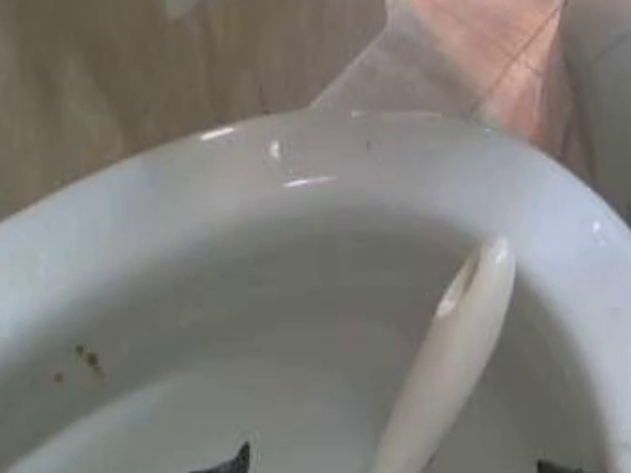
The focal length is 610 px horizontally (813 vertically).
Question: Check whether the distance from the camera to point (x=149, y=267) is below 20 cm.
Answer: No.

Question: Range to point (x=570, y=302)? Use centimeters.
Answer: 27.0 cm.

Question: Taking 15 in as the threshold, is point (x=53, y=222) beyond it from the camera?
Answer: No.

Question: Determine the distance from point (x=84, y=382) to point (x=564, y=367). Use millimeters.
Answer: 225 mm.

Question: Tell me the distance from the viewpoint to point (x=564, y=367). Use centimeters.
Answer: 26.1 cm.

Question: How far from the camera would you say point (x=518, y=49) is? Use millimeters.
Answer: 913 mm.

